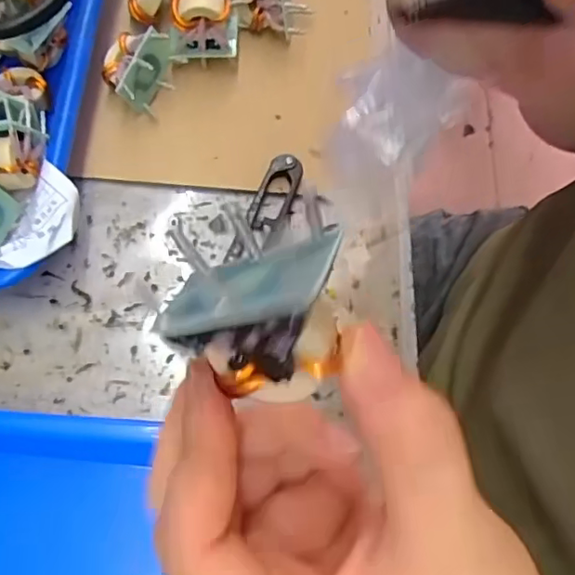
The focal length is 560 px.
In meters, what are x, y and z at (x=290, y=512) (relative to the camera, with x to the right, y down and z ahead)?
(0.000, 0.062, 0.150)

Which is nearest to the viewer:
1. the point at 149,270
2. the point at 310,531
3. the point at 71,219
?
the point at 310,531

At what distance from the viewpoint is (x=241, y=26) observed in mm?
356

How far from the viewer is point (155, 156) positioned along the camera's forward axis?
1.058ft

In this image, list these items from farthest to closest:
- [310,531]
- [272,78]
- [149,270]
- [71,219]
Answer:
[272,78]
[149,270]
[71,219]
[310,531]

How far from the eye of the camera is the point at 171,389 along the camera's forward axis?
28.5 cm

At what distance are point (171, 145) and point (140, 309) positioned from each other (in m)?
0.099

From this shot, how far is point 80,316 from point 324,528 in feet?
0.623

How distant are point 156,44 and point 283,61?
78 mm

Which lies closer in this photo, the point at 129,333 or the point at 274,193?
the point at 129,333

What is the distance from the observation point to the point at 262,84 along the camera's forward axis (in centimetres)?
35.0

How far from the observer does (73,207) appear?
0.277 metres

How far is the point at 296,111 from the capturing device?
13.63 inches

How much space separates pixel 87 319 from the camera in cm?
28.9

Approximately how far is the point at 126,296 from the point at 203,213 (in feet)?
0.214

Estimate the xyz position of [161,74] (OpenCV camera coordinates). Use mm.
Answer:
(-76, -123, 338)

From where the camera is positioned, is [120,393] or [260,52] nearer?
[120,393]

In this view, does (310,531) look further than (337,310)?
No

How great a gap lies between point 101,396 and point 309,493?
0.160 metres

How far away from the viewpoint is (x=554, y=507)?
0.251 m

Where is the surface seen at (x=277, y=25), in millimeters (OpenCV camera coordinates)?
(-9, -153, 353)

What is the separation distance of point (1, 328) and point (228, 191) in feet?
0.479

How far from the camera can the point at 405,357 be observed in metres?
0.307
